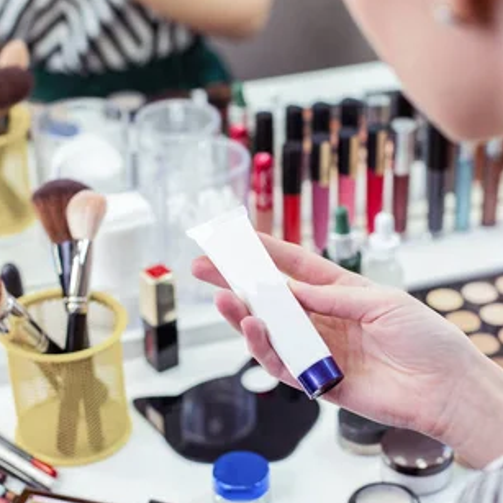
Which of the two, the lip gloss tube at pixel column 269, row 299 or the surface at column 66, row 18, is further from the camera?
The surface at column 66, row 18.

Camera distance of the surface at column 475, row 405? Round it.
101cm.

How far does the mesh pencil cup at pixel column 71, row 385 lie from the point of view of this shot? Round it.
110cm.

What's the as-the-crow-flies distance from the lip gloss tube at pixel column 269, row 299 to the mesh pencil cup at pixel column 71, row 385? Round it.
16cm.

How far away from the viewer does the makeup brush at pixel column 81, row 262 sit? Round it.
109cm.

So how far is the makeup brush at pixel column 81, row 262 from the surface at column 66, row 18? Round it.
55cm.

